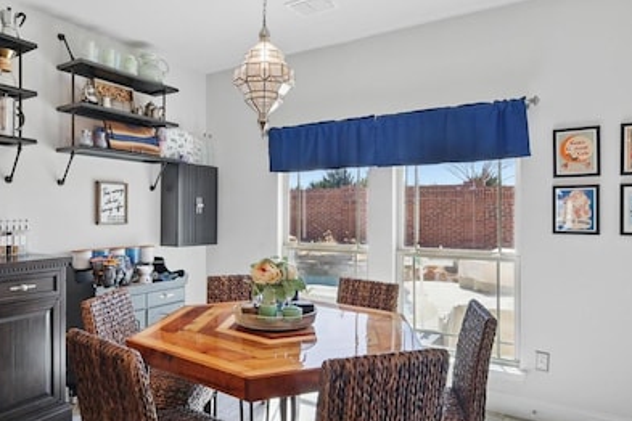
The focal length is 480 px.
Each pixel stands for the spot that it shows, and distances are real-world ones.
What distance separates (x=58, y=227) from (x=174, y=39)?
179 cm

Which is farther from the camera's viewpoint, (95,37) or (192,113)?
(192,113)

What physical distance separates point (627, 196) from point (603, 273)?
496 millimetres

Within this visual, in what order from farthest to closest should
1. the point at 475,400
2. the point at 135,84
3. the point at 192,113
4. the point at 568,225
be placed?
the point at 192,113
the point at 135,84
the point at 568,225
the point at 475,400

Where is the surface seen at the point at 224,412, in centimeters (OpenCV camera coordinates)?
(-64, 139, 325)

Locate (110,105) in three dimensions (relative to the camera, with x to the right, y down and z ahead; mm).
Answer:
(-1613, -823, 3598)

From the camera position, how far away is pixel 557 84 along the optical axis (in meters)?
3.32

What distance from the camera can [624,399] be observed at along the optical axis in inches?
123

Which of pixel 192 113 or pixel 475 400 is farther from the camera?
pixel 192 113

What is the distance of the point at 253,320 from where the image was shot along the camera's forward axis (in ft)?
7.17

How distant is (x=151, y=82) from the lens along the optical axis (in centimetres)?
382

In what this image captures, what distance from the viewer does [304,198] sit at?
4413mm

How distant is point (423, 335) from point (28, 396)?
2780mm

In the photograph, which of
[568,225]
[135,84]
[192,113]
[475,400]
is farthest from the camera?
[192,113]

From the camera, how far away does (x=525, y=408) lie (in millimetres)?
3387

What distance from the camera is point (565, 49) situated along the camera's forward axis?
3.30 meters

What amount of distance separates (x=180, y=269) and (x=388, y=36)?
2786 millimetres

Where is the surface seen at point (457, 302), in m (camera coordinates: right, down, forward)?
(1.04, 0.69, 3.70)

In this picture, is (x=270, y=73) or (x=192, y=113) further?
(x=192, y=113)

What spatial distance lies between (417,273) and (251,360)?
2319 mm

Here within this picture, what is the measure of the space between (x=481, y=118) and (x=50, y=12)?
3.15 meters

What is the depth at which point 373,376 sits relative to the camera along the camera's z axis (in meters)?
1.42

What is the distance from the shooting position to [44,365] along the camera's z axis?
2.83m
